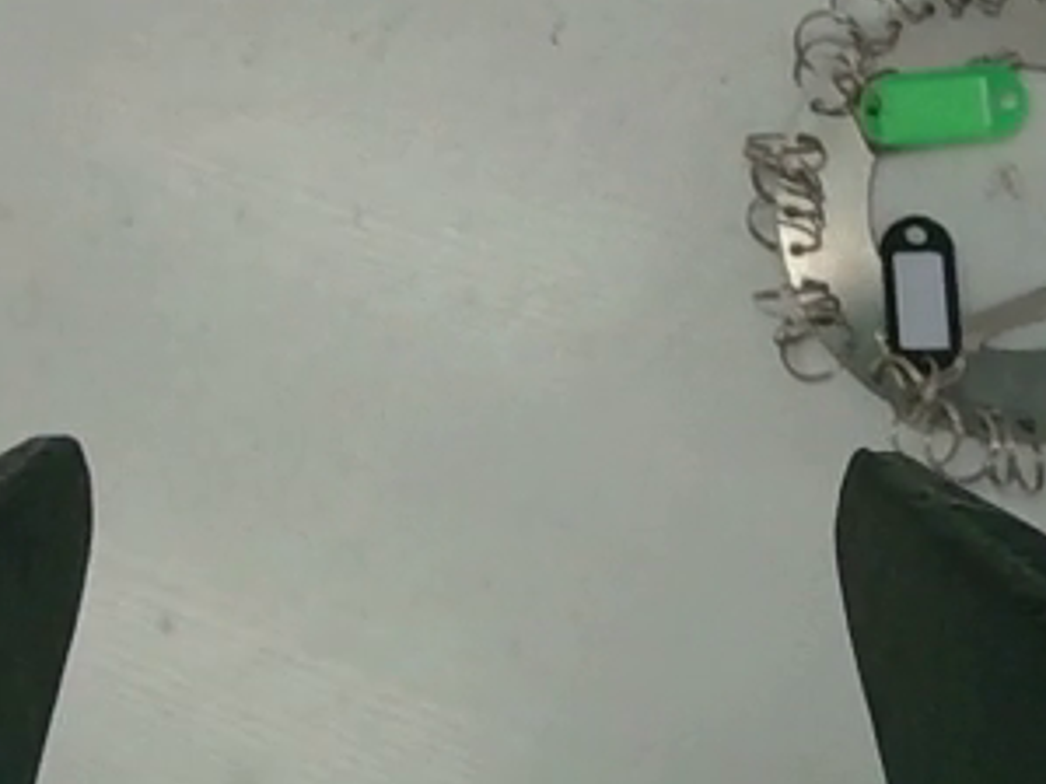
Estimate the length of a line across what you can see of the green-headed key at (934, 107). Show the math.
Real size: about 4.9 cm
Edges: (858, 116), (1025, 98)
Size in pixels = sqrt((1025 - 858)^2 + (116 - 98)^2) = 168 px
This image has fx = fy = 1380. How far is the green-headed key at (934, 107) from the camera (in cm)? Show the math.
Distance = focal length * real size / size in pixels = 1380 * 4.9 / 168 = 40.3 cm
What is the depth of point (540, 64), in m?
0.437
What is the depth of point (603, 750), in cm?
41.0
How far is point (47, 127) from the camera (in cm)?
45.8
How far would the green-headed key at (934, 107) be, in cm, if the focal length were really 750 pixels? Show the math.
Distance = focal length * real size / size in pixels = 750 * 4.9 / 168 = 21.9 cm
